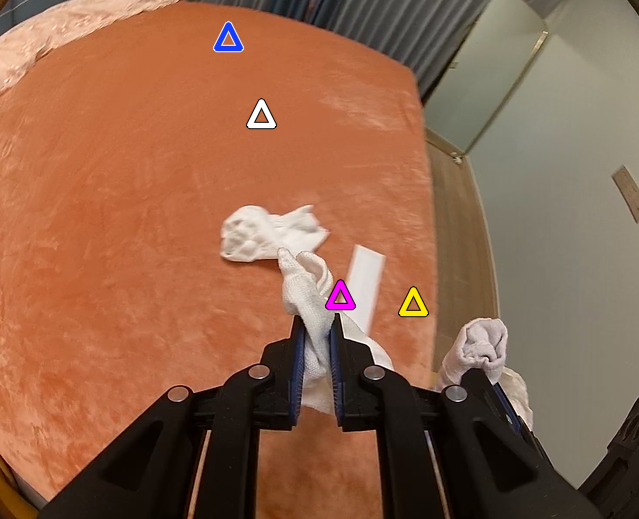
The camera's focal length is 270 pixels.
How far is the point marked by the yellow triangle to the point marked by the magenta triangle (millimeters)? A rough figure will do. 118 mm.
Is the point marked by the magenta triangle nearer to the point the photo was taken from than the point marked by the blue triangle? Yes.
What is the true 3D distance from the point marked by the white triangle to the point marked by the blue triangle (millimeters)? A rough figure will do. 539 mm.
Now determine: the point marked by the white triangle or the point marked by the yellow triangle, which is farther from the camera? The point marked by the white triangle.
